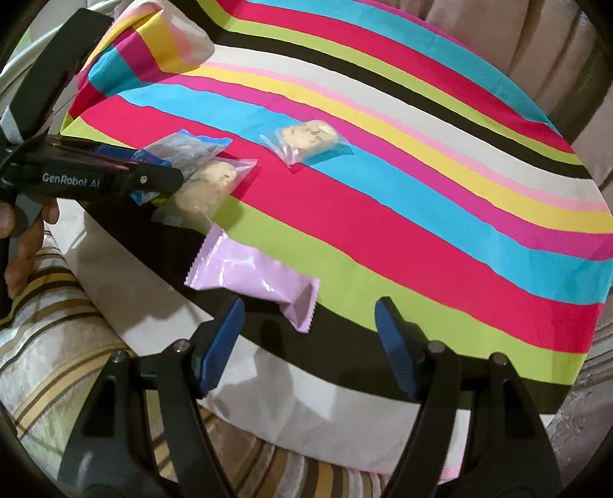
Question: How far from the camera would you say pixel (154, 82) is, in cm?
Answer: 25.8

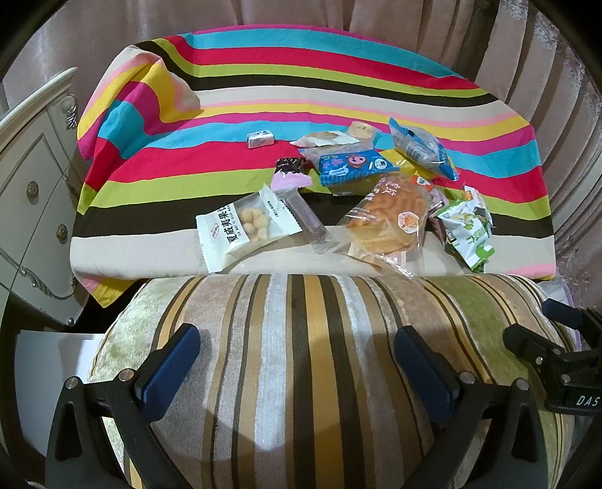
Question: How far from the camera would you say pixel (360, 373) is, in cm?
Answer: 9.5

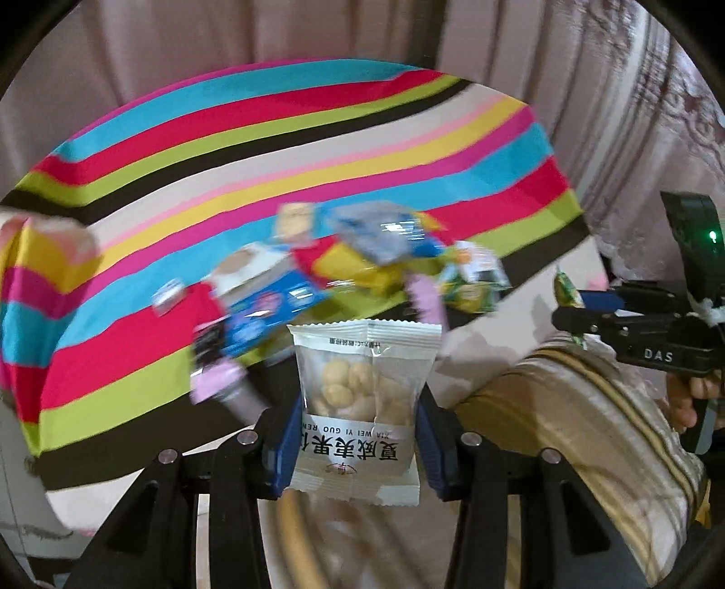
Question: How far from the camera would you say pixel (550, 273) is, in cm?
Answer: 29.8

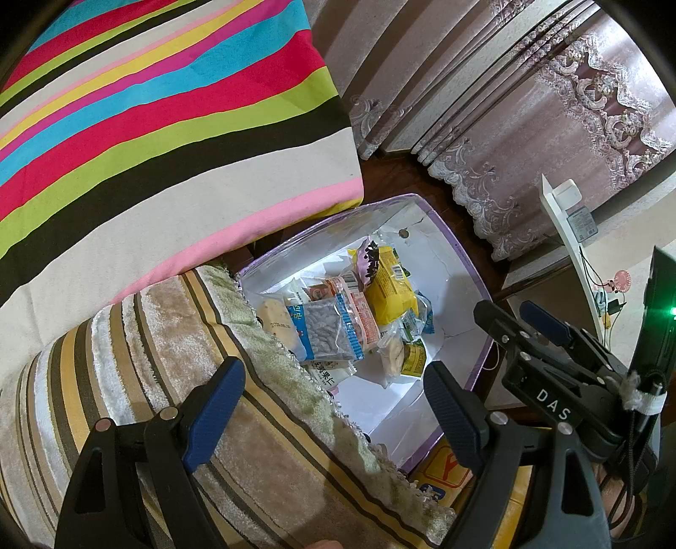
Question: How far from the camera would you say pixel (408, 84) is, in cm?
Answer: 73.2

